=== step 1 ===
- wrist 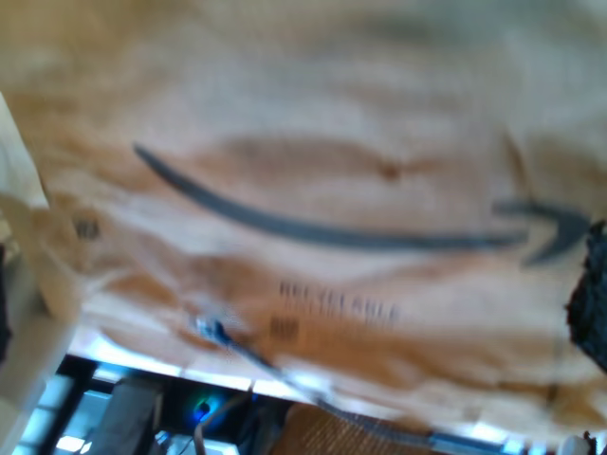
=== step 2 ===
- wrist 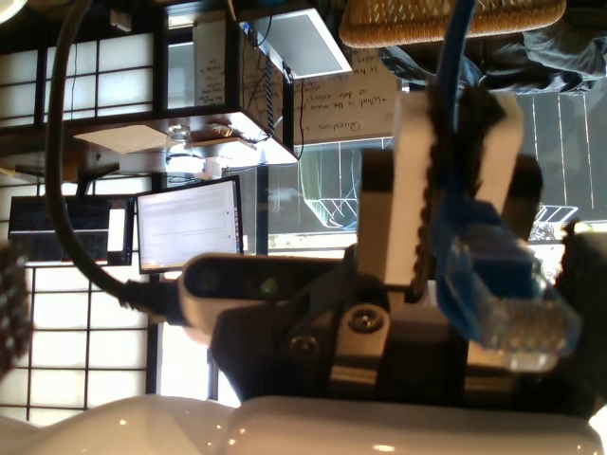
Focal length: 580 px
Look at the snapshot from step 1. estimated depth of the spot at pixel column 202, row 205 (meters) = 0.384
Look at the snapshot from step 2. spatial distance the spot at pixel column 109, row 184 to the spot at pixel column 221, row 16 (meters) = 0.913
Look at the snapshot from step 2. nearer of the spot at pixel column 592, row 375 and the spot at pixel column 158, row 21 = spot at pixel column 592, row 375
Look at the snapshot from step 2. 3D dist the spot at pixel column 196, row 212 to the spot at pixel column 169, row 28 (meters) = 1.051
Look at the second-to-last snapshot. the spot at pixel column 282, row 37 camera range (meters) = 0.276
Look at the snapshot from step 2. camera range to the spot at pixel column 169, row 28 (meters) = 2.699
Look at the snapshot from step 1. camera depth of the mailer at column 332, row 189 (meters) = 0.348
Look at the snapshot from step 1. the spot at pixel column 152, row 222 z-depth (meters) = 0.409
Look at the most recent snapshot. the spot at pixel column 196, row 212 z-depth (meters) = 2.160
